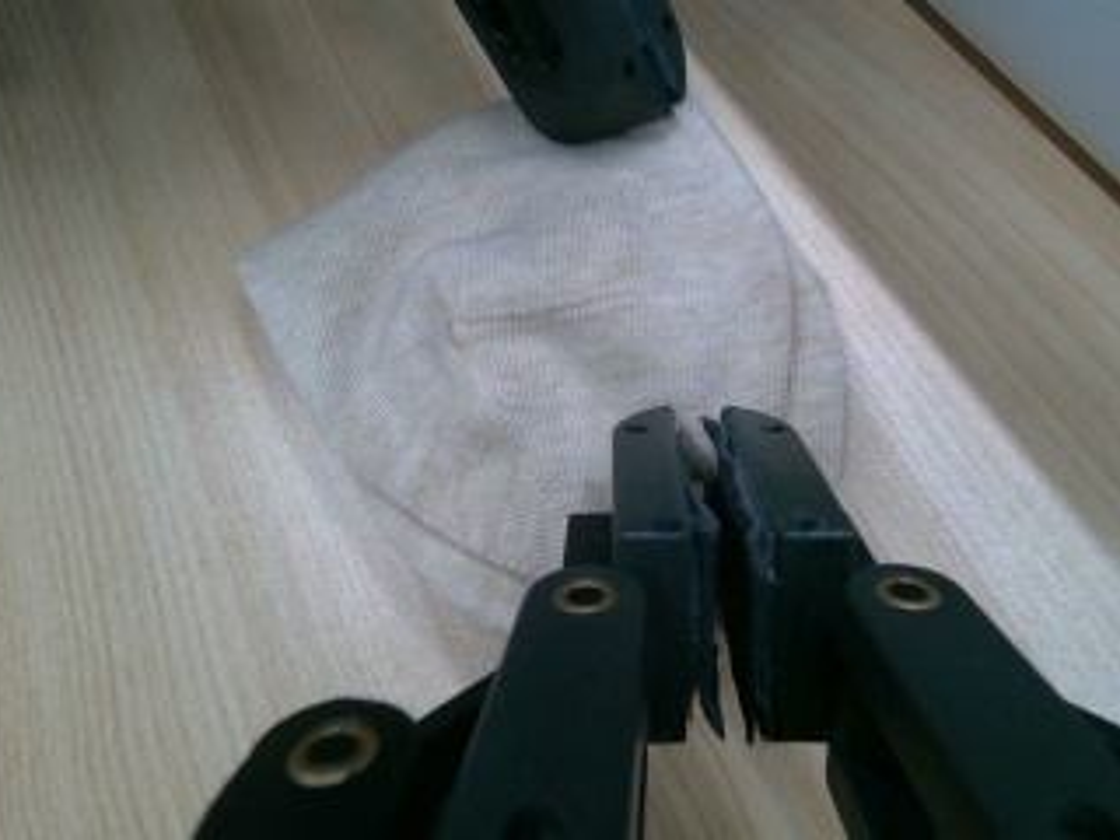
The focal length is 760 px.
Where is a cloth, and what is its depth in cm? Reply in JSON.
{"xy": [537, 288], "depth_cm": 10.5}
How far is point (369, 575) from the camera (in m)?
0.121
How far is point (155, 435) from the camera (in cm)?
13.4
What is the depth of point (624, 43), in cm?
11.7
